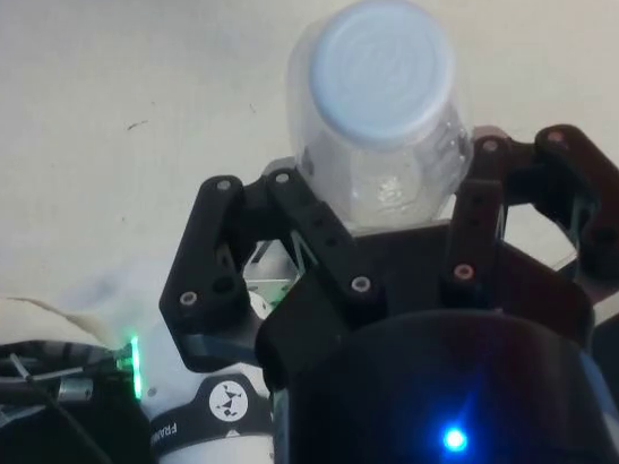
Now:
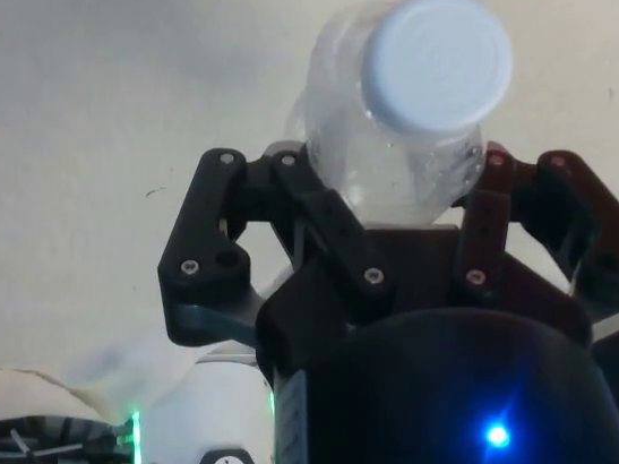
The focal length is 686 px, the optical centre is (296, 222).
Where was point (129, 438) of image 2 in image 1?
[129, 361]
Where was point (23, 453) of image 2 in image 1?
[22, 378]
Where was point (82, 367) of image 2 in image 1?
[76, 294]
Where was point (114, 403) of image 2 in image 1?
[112, 328]
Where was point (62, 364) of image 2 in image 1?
[57, 292]
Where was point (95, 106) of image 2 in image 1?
[62, 37]
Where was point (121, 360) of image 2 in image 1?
[116, 288]
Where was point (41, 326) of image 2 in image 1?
[30, 257]
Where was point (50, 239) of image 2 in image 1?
[29, 174]
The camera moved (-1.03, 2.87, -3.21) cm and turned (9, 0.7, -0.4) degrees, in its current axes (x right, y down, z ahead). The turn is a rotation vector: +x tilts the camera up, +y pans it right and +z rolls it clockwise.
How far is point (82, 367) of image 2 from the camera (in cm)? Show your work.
Same point in image 1: (76, 294)
Lens distortion: small
With the camera's turn undone = (76, 294) rotated by (-9, -0.7, 0.4) degrees = (59, 405)
Parallax in y = 405 - 367 = 38 px
Pixels from centre = 405 - 222 = 183 px
Depth = (focal length * move down - pixels from centre * move ahead) / parallax = (686 * 2.87 - 183 * (-3.21)) / 38 = (1968.82 - (-587.43)) / 38 = 2556.25 / 38 = 67.3 cm
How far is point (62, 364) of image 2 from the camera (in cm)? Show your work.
Same point in image 1: (57, 292)
Lens distortion: small
With the camera's turn undone = (57, 292) rotated by (-9, -0.7, 0.4) degrees = (40, 402)
Parallax in y = 402 - 364 = 38 px
Pixels from centre = 402 - 222 = 180 px
Depth = (focal length * move down - pixels from centre * move ahead) / parallax = (686 * 2.87 - 180 * (-3.21)) / 38 = (1968.82 - (-577.8)) / 38 = 2546.62 / 38 = 67.0 cm
